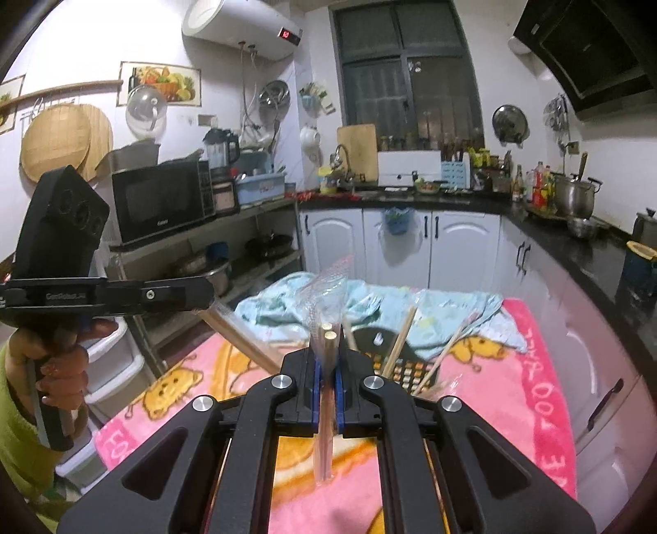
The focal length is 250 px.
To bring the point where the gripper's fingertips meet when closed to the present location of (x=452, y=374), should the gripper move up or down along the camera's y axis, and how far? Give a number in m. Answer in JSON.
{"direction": "down", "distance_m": 0.160}

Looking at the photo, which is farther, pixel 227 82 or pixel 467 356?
pixel 227 82

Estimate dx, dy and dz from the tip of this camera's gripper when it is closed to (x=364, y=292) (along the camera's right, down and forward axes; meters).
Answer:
(0.095, 0.018, 0.493)

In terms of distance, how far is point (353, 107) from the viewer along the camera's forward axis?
1894 millimetres

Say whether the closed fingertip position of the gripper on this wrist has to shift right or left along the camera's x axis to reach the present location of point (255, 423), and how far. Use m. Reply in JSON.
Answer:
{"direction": "left", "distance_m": 0.021}

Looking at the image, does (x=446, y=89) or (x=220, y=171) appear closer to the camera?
(x=220, y=171)

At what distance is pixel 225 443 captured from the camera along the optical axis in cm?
6.2

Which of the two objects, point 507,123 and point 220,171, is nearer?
point 220,171

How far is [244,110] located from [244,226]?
874 mm

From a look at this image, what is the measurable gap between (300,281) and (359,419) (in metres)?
0.758

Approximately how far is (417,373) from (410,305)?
0.987 ft

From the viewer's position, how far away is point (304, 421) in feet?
0.218

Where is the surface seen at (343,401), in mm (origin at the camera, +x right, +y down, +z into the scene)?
(6, 43, 74)

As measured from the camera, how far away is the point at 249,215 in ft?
4.003

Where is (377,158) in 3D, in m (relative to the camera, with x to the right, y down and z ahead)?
(0.410, -0.879, 1.828)

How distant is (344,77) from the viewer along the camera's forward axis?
177.1 cm

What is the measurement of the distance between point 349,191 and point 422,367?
1704 millimetres

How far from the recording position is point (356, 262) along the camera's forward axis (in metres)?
1.615

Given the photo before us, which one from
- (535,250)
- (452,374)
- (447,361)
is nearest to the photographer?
(452,374)

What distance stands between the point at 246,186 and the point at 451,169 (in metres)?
1.423

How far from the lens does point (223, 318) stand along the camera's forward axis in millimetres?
143

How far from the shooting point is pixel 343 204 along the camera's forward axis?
1.506 m

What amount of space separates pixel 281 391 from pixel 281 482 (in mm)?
308

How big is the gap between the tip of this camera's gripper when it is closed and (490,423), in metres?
0.365

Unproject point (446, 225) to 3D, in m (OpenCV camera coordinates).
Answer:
(0.673, -0.249, 1.287)

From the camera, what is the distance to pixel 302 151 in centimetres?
178.4

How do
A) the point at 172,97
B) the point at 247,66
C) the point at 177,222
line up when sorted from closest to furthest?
the point at 177,222 → the point at 172,97 → the point at 247,66
